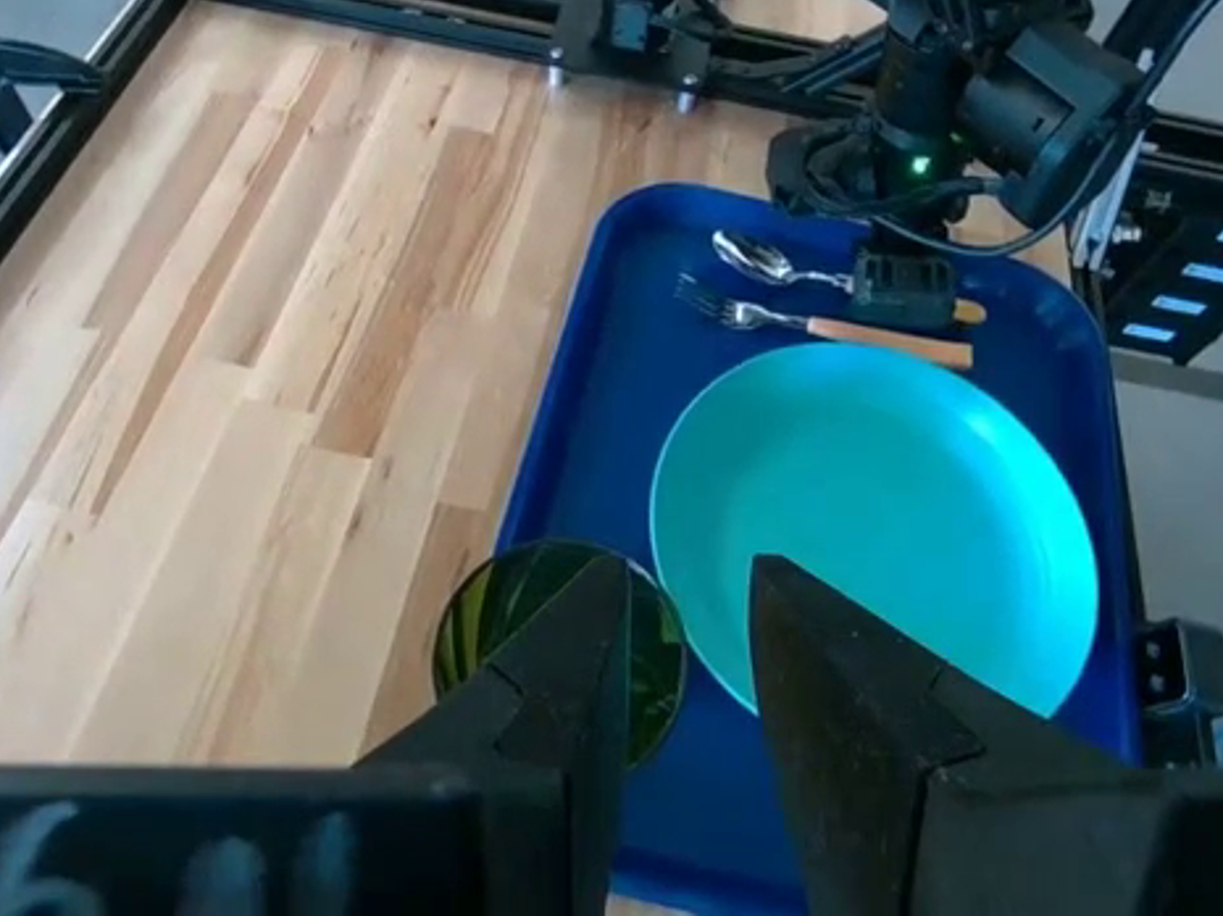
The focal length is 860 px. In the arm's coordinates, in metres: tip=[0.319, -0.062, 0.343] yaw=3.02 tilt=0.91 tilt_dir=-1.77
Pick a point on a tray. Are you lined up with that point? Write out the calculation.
Tray: pixel (706, 862)
Going straight down, the gripper lands at: (576, 879)
Offset right in the picture ≈ 0.065 m
Offset up in the picture ≈ 0.008 m
Picture right, in the arm's axes = (cos(yaw), sin(yaw)) = (cos(3.02), sin(3.02)) = (-0.993, 0.121)
Picture up, in the arm's axes = (-sin(yaw), cos(yaw)) = (-0.121, -0.993)
Move = offset right × picture right + offset up × picture up = 0.065 × (-0.993, 0.121) + 0.008 × (-0.121, -0.993) = (-0.066, 0.000) m
Target = tip + move = (0.319, -0.062) + (-0.066, 0.000) = (0.253, -0.062) m
Length of the move = √((-0.066)² + 0.000²) = 0.066 m
Lined up (within 0.02 m)? 0.066 ≥ 0.02, so no
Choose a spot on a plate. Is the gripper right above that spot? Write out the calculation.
Plate: pixel (845, 464)
Going straight down, the gripper lands at: (576, 879)
Offset right in the picture ≈ 0.162 m
Offset up in the picture ≈ 0.234 m
Picture right, in the arm's axes = (cos(yaw), sin(yaw)) = (cos(3.02), sin(3.02)) = (-0.993, 0.121)
Picture up, in the arm's axes = (-sin(yaw), cos(yaw)) = (-0.121, -0.993)
Move = offset right × picture right + offset up × picture up = 0.162 × (-0.993, 0.121) + 0.234 × (-0.121, -0.993) = (-0.189, -0.213) m
Target = tip + move = (0.319, -0.062) + (-0.189, -0.213) = (0.130, -0.275) m
Length of the move = √((-0.189)² + (-0.213)²) = 0.285 m
Lined up (within 0.02 m)? 0.285 ≥ 0.02, so no
